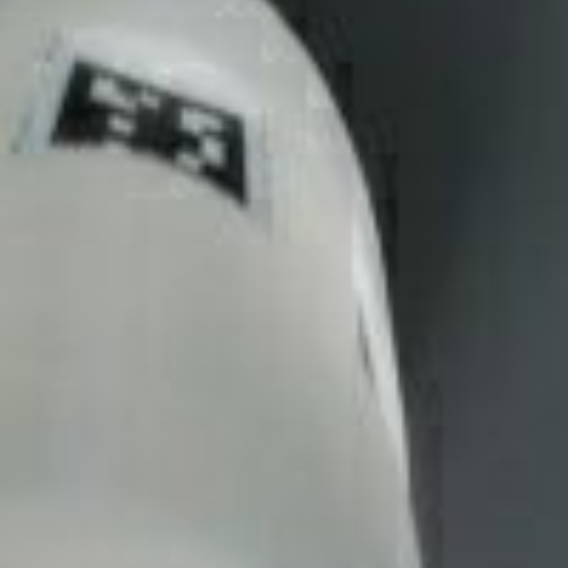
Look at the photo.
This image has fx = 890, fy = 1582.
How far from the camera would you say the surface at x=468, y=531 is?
roughly 17 cm
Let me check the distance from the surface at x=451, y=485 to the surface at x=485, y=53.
roughly 5 cm
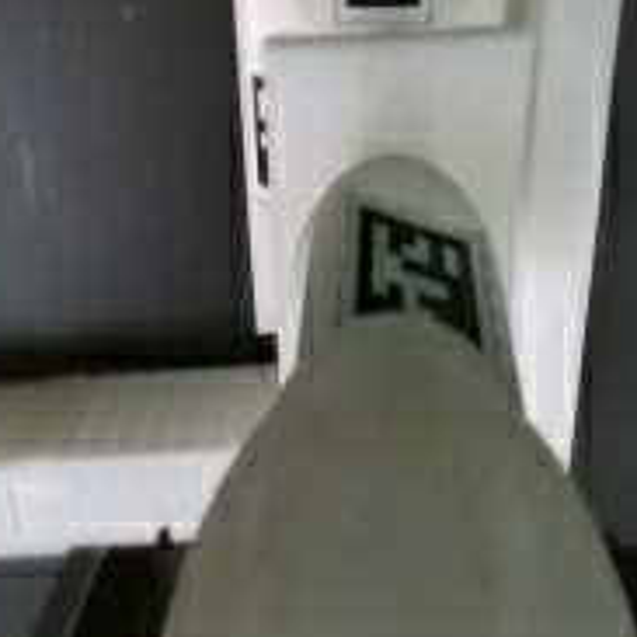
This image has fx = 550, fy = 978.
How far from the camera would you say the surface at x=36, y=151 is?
roughly 19 cm
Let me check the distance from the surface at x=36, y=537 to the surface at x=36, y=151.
roughly 7 cm
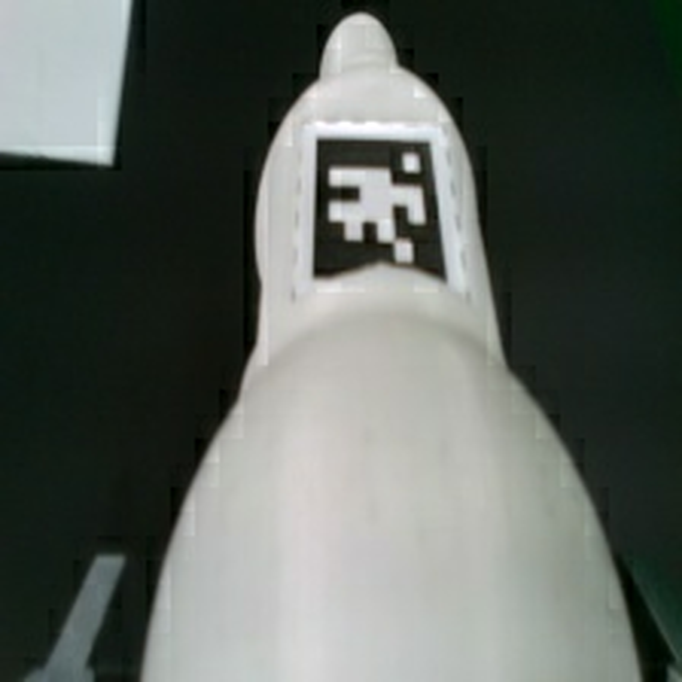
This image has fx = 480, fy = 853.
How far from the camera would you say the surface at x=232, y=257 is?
roughly 18 cm
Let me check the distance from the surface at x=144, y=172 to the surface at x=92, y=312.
roughly 4 cm
